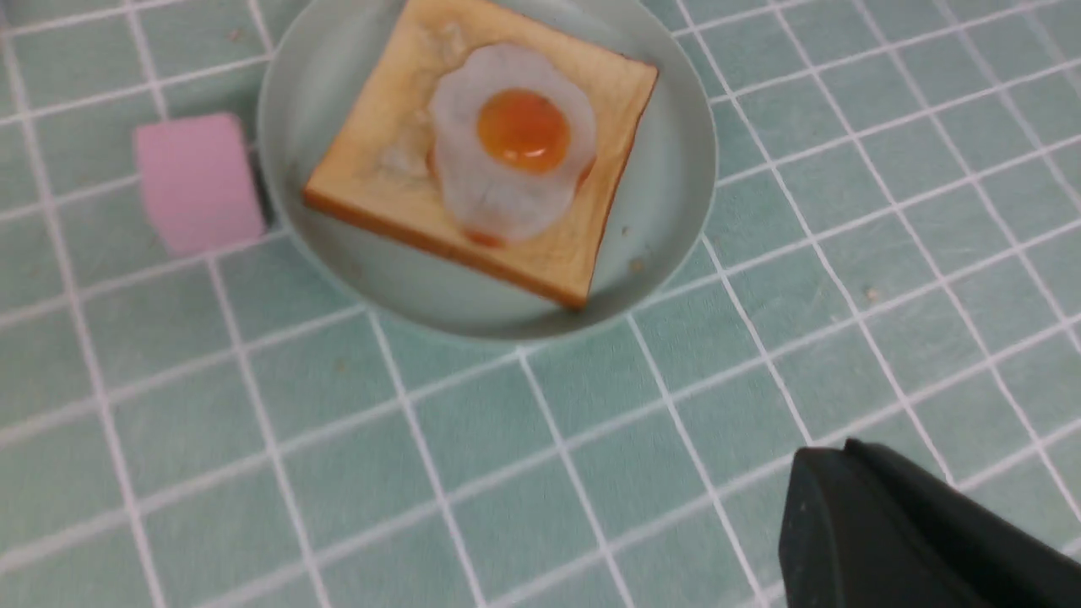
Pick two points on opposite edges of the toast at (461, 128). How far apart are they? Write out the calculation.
Actual span: about 11.1 cm
Endpoints: (362, 90), (616, 188)
Apparent span = sqrt((616 - 362)^2 + (188 - 90)^2) = 272 px
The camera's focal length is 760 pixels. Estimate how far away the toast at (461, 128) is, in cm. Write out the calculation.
Distance from the camera = focal length * actual span / apparent span = 760 * 11.1 / 272 = 31.0 cm
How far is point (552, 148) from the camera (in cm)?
30.9
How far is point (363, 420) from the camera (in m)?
0.284
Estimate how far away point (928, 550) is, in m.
0.090
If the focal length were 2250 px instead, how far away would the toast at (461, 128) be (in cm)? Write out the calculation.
Distance from the camera = focal length * actual span / apparent span = 2250 * 11.1 / 272 = 91.8 cm
